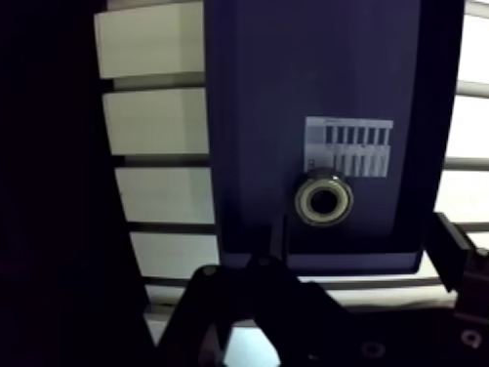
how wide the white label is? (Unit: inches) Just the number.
1.4
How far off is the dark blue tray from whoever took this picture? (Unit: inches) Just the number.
7.9
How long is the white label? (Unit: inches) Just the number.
2.0
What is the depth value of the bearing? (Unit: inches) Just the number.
8.8
